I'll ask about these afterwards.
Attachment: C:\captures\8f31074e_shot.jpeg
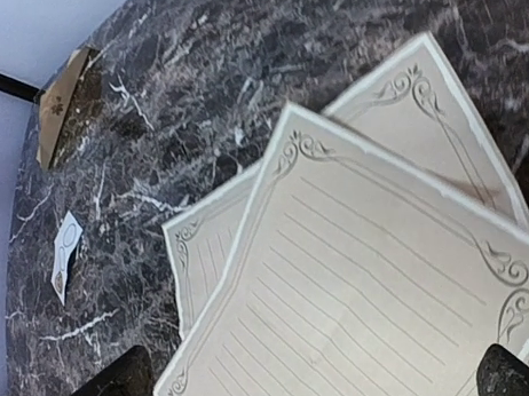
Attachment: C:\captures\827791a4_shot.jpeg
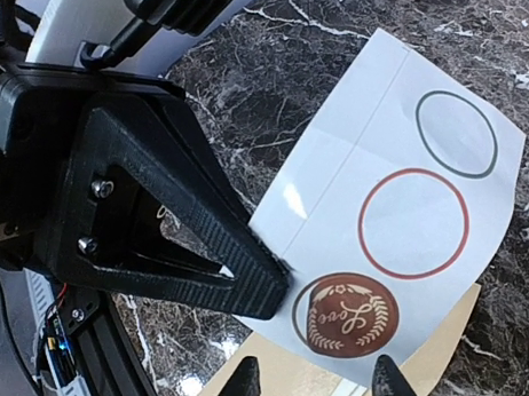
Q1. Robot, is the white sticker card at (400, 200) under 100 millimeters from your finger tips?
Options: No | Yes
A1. Yes

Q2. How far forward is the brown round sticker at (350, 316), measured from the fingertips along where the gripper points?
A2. 20 millimeters

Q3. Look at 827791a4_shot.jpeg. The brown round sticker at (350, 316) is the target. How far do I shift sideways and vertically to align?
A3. 10 millimeters to the right and 2 millimeters up

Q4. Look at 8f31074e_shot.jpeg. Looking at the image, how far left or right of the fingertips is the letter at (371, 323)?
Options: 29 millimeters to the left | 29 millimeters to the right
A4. 29 millimeters to the right

